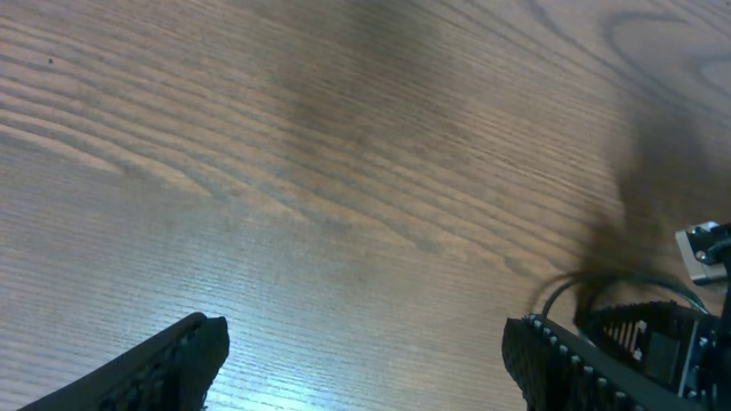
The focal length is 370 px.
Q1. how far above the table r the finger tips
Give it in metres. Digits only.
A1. 0.191

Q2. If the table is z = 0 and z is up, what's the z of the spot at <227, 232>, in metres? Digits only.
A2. 0.000

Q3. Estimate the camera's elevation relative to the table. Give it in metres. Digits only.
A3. 0.285

